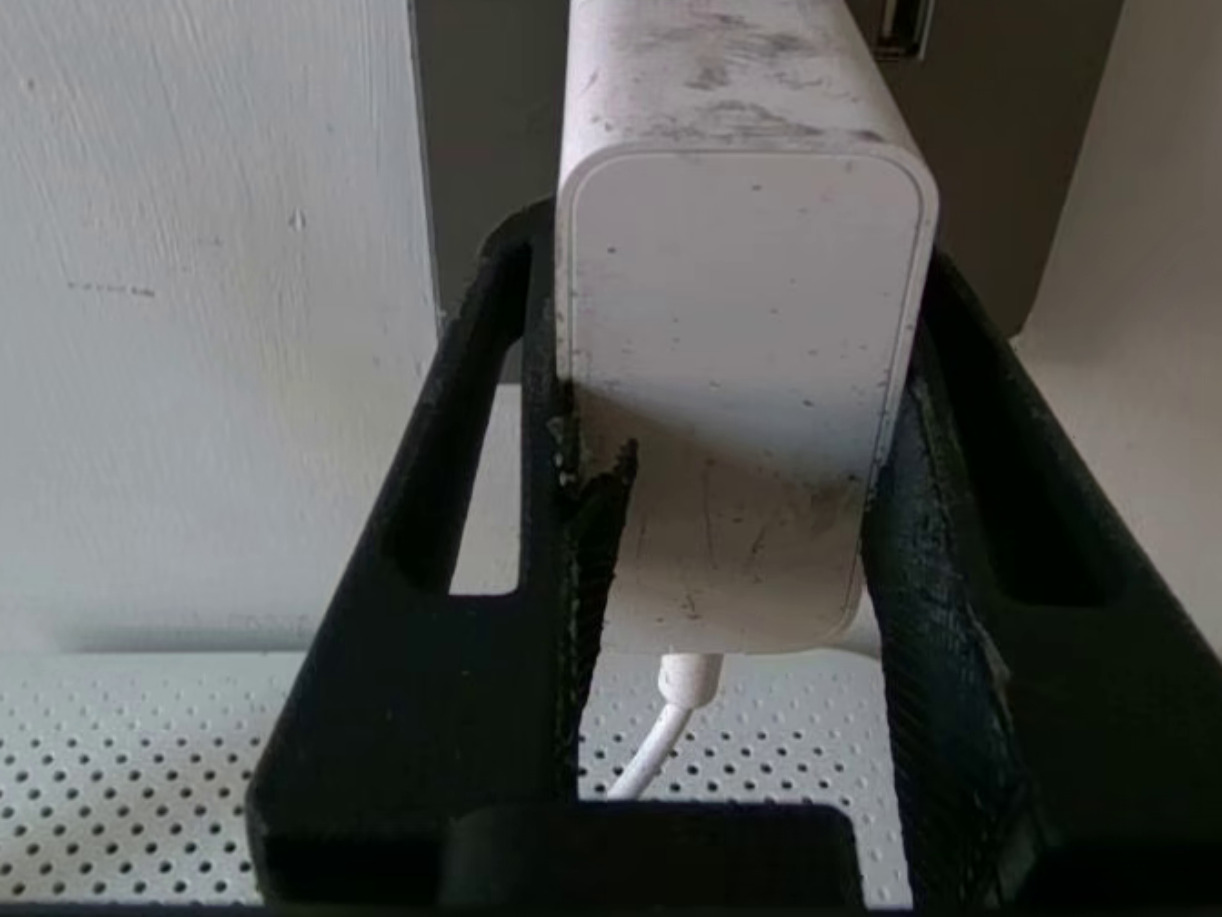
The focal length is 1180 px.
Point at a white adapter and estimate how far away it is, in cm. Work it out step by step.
Position in the image: (748, 193)
Opposite edges: (555, 297), (917, 305)
Apparent size = sqrt((917 - 555)^2 + (305 - 297)^2) = 362 px
True size ≈ 2.9 cm
Depth = focal length * true size / apparent size = 1180 * 2.9 / 362 = 9.5 cm
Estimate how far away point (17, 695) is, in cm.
20.5
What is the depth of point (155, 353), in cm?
18.2
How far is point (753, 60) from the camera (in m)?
0.10
